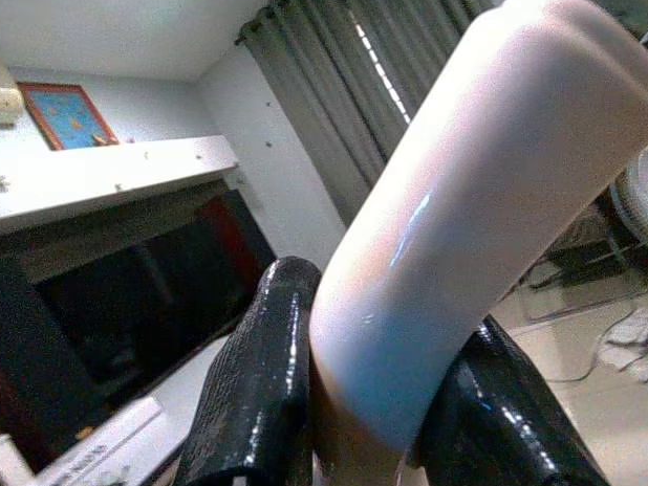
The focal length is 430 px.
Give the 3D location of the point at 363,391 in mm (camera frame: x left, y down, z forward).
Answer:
(-6, 21, 62)

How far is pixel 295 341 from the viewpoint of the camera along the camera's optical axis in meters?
0.062

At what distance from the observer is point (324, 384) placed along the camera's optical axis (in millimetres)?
63

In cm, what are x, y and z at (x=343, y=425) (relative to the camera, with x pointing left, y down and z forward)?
(-0.3, 2.8, 6.4)

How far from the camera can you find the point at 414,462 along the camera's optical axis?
0.069 meters

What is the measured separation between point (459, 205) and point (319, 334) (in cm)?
2.8

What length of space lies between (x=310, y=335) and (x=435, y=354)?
0.062ft

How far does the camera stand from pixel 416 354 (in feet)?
0.199

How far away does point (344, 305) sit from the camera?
0.063 meters

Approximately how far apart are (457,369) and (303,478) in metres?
0.027

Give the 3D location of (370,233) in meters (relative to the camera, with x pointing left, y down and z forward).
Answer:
(-0.007, -0.001, 0.062)

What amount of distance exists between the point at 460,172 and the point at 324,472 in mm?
53

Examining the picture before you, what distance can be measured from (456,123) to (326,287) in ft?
0.100

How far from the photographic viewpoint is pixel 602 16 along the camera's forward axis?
0.055 m

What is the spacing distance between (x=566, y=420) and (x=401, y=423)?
2.2cm

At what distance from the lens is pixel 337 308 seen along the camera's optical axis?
0.064 meters

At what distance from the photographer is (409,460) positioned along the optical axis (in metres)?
0.068

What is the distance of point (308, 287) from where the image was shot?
0.231ft
